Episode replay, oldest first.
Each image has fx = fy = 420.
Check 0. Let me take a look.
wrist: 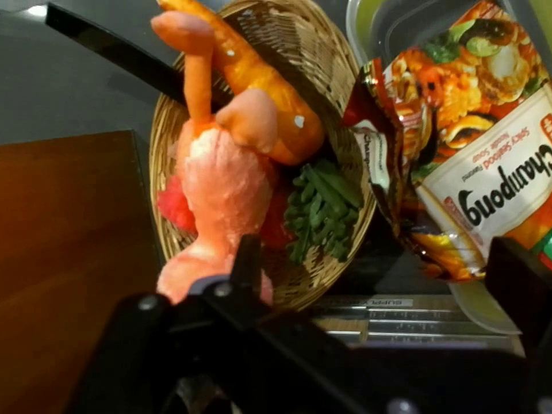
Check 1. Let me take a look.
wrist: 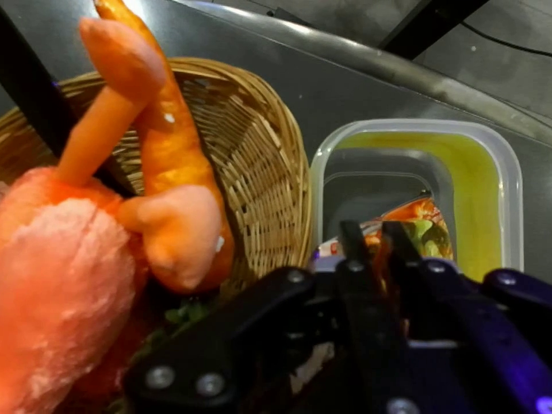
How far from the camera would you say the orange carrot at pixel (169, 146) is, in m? 0.185 m
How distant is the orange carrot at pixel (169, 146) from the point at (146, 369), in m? 0.116 m
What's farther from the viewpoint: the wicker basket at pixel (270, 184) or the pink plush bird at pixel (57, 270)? the wicker basket
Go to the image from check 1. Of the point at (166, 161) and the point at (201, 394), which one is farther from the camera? the point at (166, 161)
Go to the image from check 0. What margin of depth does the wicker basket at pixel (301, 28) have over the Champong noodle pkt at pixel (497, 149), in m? 0.043 m
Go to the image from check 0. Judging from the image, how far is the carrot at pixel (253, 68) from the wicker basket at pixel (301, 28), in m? 0.043 m
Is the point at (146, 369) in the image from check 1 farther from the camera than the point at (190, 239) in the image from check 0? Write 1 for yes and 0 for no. 0
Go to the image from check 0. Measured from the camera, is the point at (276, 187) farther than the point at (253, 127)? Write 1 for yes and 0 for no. 1
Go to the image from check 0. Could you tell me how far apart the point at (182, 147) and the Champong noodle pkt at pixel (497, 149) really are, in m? 0.193 m
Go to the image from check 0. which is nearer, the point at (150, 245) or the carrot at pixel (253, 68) the carrot at pixel (253, 68)
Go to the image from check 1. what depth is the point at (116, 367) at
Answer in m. 0.199 m
